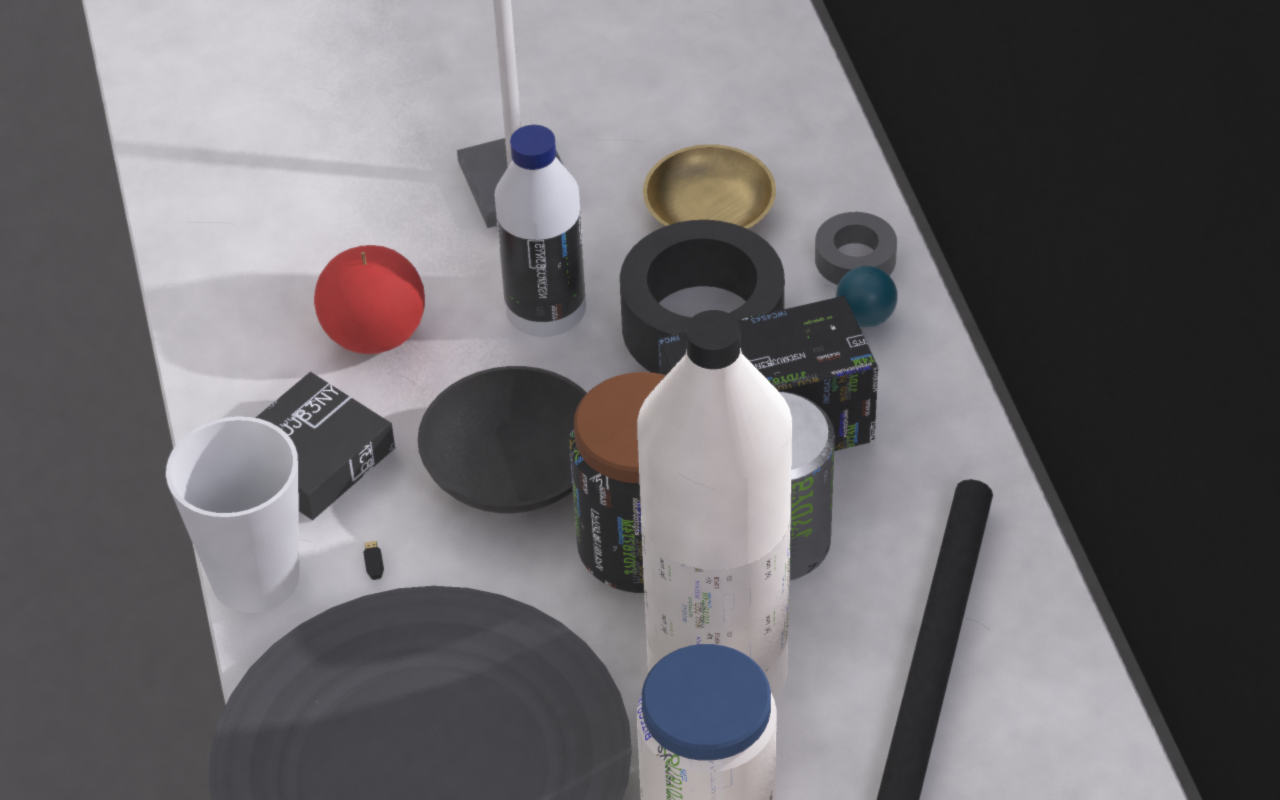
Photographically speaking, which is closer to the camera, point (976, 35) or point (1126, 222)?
point (1126, 222)

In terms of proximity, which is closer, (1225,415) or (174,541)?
(1225,415)

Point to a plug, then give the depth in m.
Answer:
[373, 560], 1.832 m

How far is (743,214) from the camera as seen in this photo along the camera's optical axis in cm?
203.9

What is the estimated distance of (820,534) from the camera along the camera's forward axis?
179.9cm

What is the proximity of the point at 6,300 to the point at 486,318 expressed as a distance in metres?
1.141

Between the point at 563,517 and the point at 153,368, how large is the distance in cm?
114.2

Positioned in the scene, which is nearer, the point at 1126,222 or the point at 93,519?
the point at 1126,222

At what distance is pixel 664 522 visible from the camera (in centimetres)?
161.8

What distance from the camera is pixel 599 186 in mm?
2069

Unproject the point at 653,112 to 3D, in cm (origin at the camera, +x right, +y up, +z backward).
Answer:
(1.0, 21.6, -212.0)

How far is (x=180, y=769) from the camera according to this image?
8.442 ft

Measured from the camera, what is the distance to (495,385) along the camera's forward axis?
190.8cm

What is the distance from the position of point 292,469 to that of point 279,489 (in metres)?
0.061

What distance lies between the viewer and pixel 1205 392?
2.291 metres

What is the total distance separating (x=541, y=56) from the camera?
7.106ft

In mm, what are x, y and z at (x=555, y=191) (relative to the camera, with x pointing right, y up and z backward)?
(-56, 139, -1883)

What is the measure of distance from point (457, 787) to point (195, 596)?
103.9 cm
